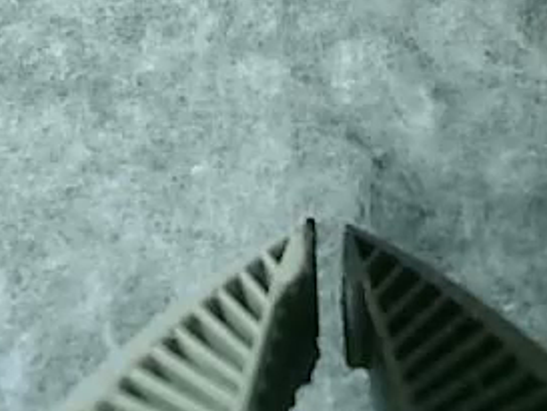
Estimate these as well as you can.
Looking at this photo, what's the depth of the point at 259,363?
10 cm.

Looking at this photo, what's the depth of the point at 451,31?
15 cm.

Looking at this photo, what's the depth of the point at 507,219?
14 cm.

